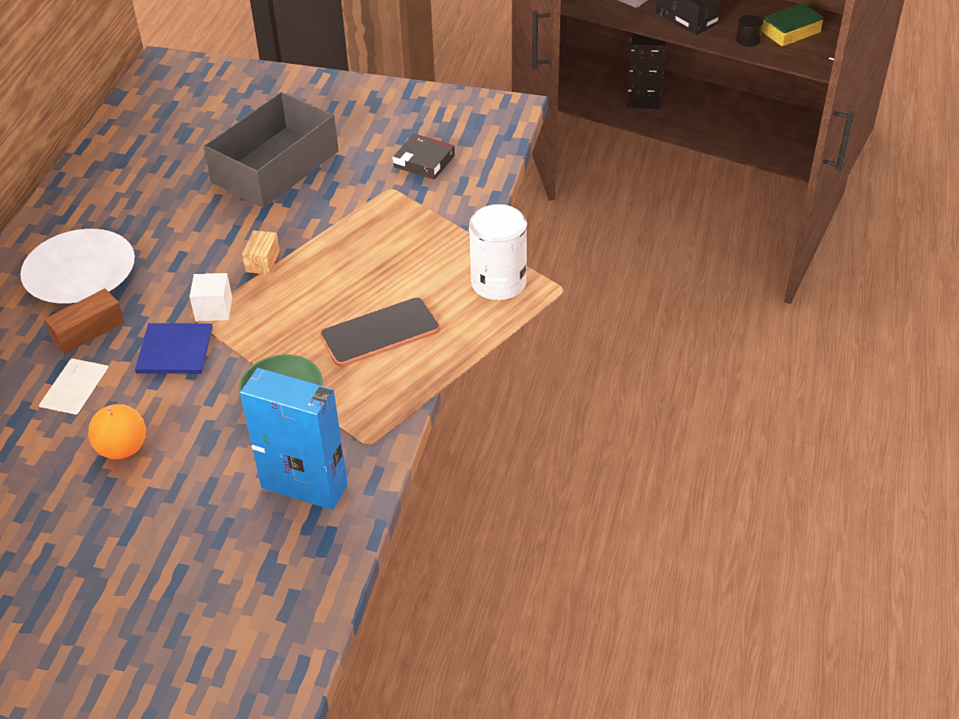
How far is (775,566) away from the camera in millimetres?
2191

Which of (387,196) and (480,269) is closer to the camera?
(480,269)

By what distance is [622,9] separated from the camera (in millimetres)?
2929

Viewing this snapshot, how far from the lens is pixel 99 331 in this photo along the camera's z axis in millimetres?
1693

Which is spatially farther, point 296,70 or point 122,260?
point 296,70

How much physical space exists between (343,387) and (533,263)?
1.178 meters

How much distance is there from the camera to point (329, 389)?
1396 millimetres

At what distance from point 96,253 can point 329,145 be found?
1.245 ft

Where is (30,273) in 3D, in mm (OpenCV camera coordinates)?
(-610, -117, 1763)

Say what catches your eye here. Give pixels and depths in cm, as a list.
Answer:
- phone (379, 331): 167.8 cm
- card (73, 386): 163.4 cm

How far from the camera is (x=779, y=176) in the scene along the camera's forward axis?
9.605ft

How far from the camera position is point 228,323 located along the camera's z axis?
5.598ft

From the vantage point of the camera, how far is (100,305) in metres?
1.685

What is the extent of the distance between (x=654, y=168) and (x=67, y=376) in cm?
166.6

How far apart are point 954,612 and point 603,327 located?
0.858 m

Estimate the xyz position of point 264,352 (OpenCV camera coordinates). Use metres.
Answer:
(-0.276, -0.009, 1.667)

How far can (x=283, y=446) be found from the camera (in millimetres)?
1438

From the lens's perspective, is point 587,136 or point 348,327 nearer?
point 348,327
